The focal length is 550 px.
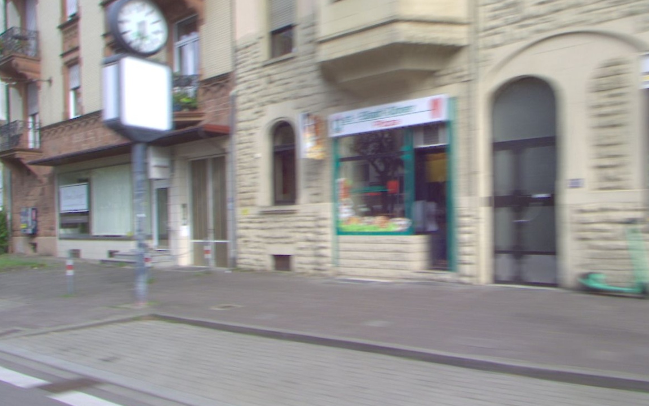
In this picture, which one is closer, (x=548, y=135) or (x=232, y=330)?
(x=232, y=330)

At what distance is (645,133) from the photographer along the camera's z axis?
7.97m

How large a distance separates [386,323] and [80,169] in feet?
58.9

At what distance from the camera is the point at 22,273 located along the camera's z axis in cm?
1667

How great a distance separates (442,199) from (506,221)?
8.00 m

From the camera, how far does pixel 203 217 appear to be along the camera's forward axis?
55.4 feet

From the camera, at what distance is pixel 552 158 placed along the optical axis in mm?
9261

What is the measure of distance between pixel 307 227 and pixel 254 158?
2.60 m

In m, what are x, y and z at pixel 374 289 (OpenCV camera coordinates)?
(0.95, 1.56, 10.29)

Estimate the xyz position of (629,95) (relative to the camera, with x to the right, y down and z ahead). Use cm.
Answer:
(473, -161, 815)

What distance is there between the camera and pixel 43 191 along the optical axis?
80.2 feet

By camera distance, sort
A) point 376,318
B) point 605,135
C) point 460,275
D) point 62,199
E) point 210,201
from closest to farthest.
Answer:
point 376,318 < point 605,135 < point 460,275 < point 210,201 < point 62,199

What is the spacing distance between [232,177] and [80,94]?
11060 mm

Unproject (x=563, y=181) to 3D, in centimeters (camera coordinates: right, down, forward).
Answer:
(400, -36, 886)

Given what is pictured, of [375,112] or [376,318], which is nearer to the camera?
[376,318]

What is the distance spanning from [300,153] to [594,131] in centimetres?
697

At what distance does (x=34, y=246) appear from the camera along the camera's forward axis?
2539 cm

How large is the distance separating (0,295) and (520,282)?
10518mm

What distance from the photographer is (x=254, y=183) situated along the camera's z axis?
1469 cm

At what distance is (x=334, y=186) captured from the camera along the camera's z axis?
41.1ft

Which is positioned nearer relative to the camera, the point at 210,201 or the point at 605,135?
the point at 605,135

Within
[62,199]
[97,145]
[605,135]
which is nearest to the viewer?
[605,135]

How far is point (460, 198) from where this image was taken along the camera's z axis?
401 inches
